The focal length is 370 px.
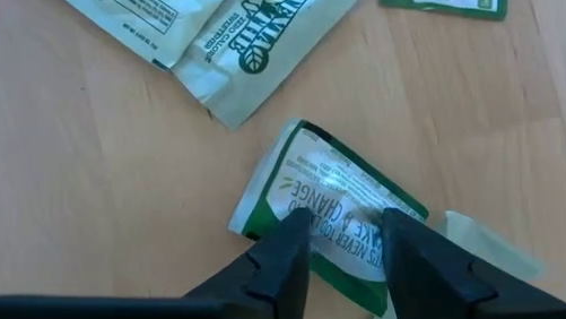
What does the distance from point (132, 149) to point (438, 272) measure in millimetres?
90

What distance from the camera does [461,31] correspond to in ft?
0.363

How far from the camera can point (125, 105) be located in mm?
112

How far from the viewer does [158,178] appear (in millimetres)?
112

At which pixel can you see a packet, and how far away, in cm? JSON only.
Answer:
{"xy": [325, 199], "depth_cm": 10.9}

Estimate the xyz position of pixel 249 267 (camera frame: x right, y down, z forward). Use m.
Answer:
(-0.006, 0.020, 0.069)

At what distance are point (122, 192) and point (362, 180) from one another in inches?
2.84

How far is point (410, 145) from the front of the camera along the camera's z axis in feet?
0.363

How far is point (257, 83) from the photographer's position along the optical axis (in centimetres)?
10.8

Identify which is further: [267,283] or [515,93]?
[515,93]

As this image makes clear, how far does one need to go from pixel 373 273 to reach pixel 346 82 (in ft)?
0.191

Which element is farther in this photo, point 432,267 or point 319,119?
point 319,119

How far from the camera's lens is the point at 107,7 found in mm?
111

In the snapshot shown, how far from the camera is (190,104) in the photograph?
112 mm

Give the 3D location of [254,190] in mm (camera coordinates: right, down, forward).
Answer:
(-8, 9, 111)

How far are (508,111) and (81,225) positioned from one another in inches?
5.33

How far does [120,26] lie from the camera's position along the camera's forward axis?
0.111m
